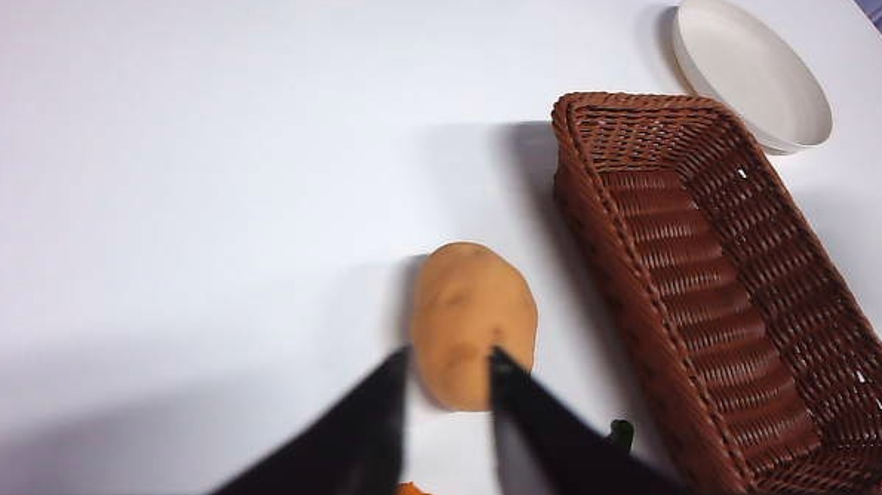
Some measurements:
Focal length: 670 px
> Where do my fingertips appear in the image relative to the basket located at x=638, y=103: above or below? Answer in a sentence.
The fingertips appear below the basket located at x=638, y=103 in the image.
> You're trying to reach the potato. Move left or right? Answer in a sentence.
Compared with the jaws, the potato is off to the right.
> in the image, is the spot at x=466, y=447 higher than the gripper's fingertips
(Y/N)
N.
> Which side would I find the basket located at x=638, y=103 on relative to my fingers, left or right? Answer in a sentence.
Horizontally, the basket is offset from the gripper to the right.
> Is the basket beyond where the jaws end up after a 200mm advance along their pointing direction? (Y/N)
Y
